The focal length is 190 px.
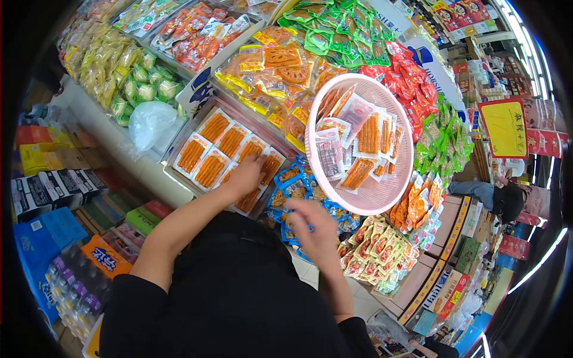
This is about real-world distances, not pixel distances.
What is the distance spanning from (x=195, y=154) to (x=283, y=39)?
38.7cm

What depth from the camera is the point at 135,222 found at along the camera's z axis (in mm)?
719

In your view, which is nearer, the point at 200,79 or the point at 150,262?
the point at 150,262

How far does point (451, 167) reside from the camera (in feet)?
1.781

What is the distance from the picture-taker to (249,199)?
542mm

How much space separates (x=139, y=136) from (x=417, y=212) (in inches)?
34.91

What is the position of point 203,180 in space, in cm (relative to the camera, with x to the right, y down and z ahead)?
(-25.2, -1.8, 47.2)

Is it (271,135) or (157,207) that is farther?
(157,207)

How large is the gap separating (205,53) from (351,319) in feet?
2.323

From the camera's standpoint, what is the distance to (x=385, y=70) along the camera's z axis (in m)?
0.413

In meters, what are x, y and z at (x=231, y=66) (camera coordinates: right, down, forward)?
(-0.143, -0.277, 0.342)

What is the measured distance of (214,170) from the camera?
48.1 centimetres

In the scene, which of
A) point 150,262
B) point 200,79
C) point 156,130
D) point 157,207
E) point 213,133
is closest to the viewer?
point 150,262

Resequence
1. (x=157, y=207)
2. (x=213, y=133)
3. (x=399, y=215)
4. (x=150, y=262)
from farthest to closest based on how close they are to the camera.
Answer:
(x=157, y=207)
(x=399, y=215)
(x=213, y=133)
(x=150, y=262)

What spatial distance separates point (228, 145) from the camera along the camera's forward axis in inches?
19.63

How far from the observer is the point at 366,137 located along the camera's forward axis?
0.378 metres

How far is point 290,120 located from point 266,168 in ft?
0.582

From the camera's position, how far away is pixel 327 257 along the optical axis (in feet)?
0.932

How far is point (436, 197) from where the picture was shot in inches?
21.65

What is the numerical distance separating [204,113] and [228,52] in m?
0.192

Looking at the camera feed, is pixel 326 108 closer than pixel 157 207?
Yes

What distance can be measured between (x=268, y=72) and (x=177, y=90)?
0.813ft

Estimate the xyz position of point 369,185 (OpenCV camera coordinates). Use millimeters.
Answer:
(211, -2, 487)
